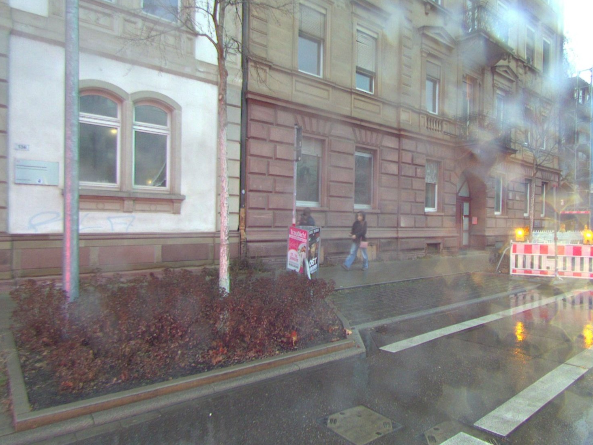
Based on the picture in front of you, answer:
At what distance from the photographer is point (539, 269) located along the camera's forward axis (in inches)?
432

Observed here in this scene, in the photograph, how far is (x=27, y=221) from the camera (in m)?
7.62

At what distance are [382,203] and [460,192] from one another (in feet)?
19.4

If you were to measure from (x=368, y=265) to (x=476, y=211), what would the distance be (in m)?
8.26

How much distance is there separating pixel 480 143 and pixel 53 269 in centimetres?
1412

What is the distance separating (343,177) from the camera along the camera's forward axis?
12.1 metres

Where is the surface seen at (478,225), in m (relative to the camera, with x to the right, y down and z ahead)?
(8.23, 0.14, 17.73)

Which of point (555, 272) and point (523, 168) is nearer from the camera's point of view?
point (555, 272)

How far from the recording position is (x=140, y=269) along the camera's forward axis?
342 inches

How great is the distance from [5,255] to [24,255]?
28 cm

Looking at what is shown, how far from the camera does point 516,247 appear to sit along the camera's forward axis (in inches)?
442

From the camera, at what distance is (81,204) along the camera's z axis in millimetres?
8109

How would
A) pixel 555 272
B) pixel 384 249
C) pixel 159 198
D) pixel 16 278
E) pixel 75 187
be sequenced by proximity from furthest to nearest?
pixel 384 249
pixel 555 272
pixel 159 198
pixel 75 187
pixel 16 278

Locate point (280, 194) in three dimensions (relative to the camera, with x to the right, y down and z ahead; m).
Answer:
(-0.42, -0.70, 10.71)

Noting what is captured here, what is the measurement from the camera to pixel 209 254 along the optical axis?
9.67 meters

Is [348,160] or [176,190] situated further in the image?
[348,160]

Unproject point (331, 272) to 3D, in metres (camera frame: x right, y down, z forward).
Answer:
(0.89, 1.22, 10.13)

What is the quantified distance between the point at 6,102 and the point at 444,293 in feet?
29.5

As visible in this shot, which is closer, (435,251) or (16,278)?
(16,278)

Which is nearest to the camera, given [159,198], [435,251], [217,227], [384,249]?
[159,198]

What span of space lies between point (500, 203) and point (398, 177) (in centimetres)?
826

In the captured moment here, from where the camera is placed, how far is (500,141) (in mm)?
15636

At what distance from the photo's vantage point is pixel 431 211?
48.2ft
